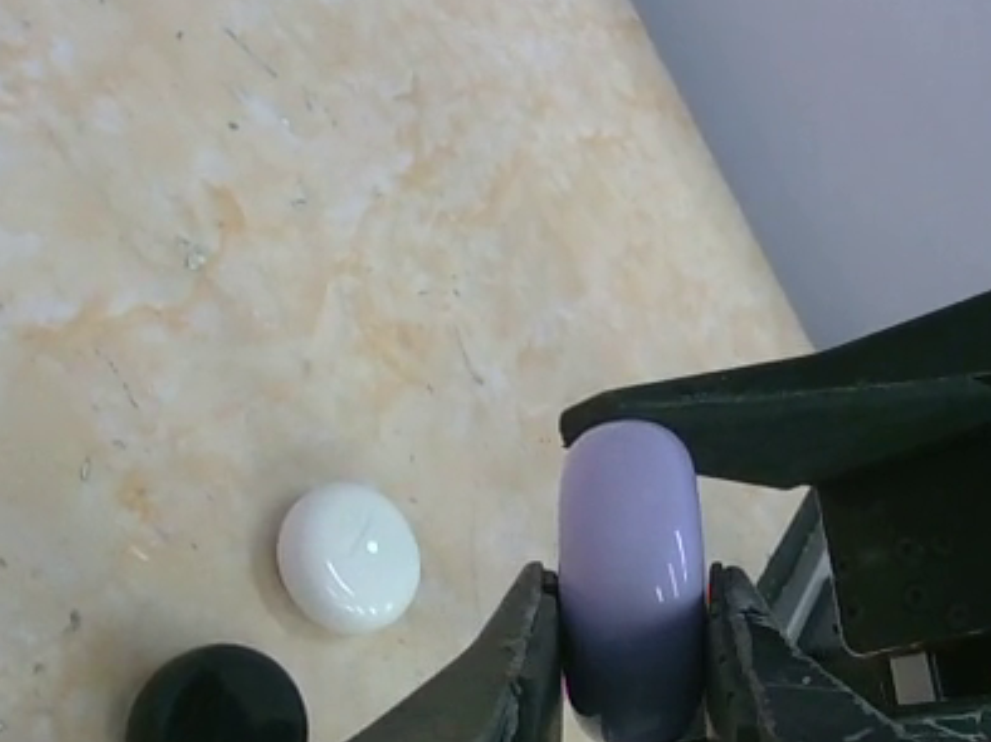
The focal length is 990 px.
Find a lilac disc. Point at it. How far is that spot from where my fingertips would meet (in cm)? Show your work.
Where the fingertips would meet: at (640, 591), depth ≈ 14.9 cm
Lilac disc: at (630, 494), depth ≈ 13.5 cm
Forward = object depth - fingertip depth = 13.5 - 14.9 = -1.4 cm
Right of the fingertips ≈ -0.2 cm
Down from the fingertips ≈ -1.5 cm
Distance = √(forward² + right² + down²) = √((-1.4)² + (-0.2)² + (-1.5)²) = 2.1 cm
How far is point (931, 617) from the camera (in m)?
0.19
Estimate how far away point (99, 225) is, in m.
0.30
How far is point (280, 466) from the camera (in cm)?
32.2
